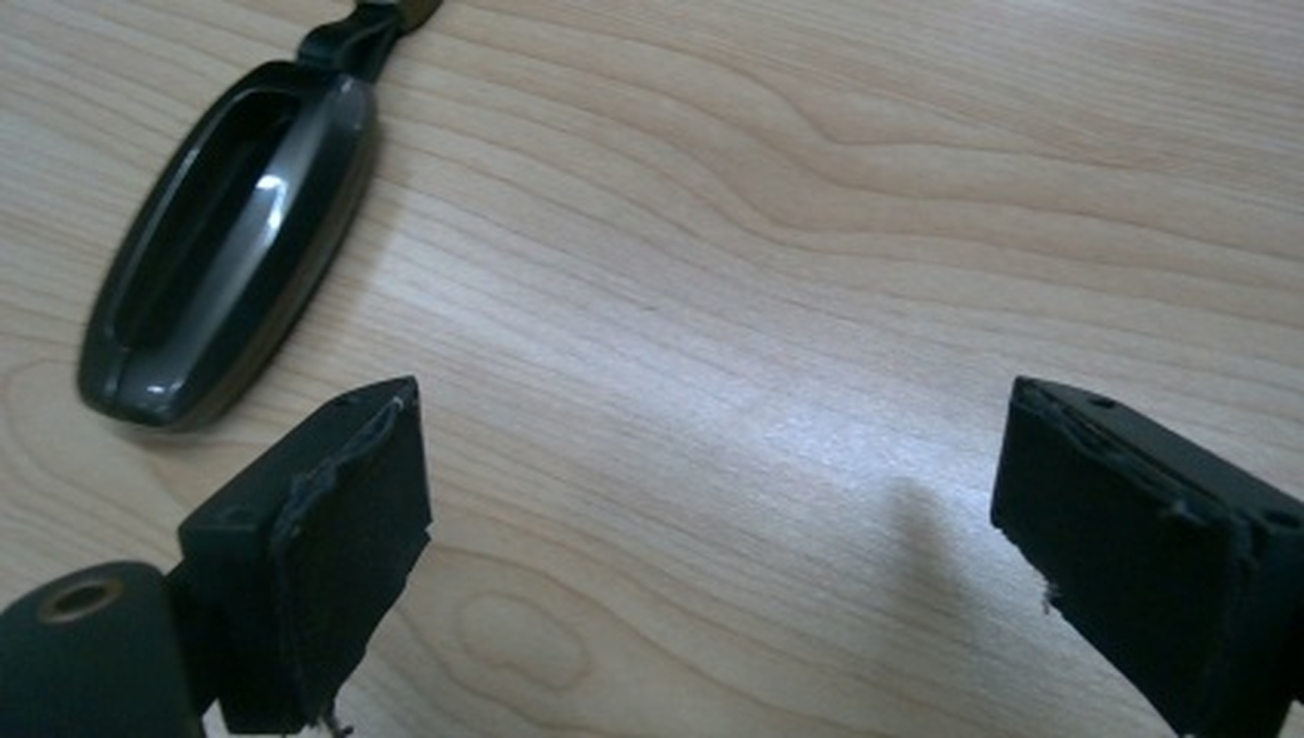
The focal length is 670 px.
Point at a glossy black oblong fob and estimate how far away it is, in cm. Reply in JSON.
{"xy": [232, 238], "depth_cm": 13.2}
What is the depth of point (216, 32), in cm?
18.3
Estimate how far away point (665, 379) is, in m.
0.132
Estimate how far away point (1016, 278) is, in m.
0.132
